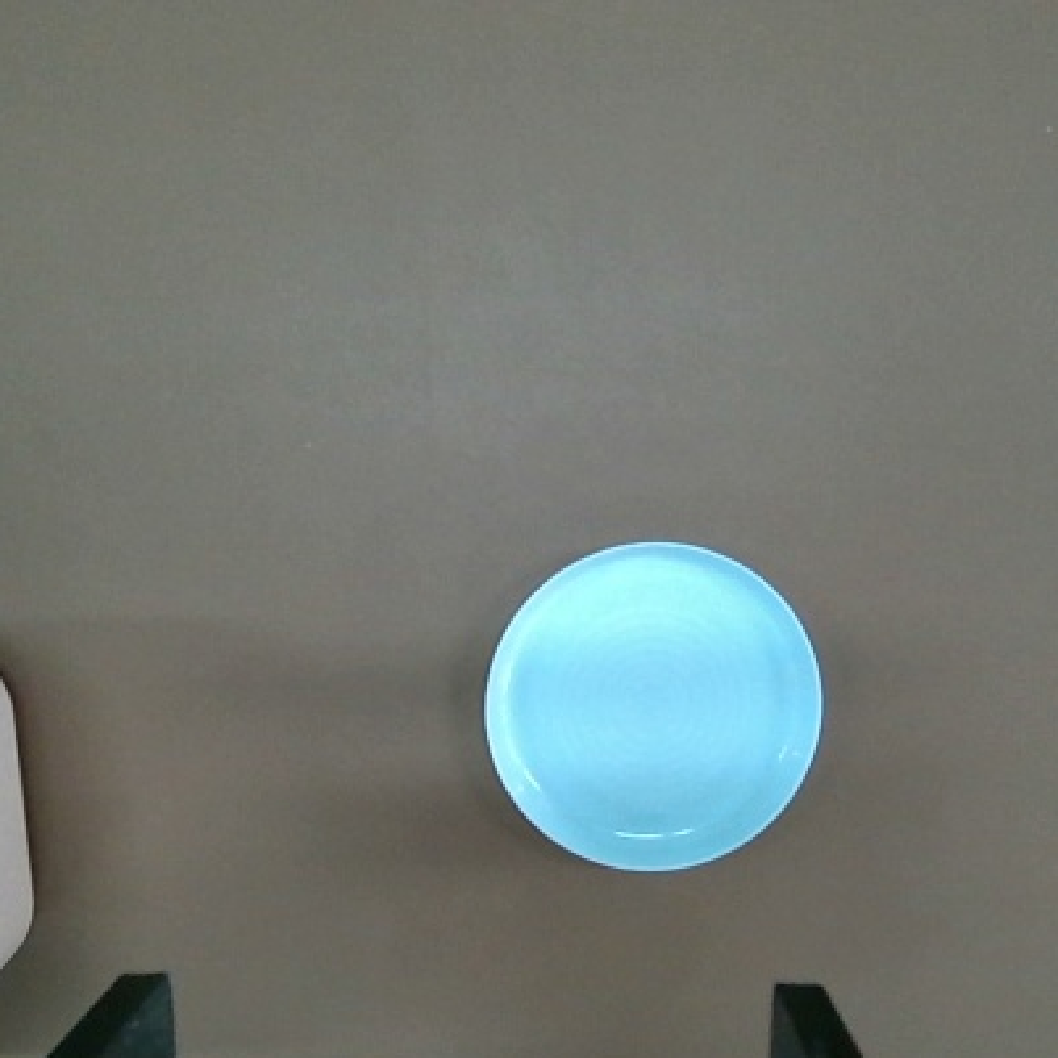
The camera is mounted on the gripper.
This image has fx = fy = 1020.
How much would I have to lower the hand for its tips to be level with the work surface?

The drop is 41 centimeters.

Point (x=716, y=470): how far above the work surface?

Its height is 0 centimeters.

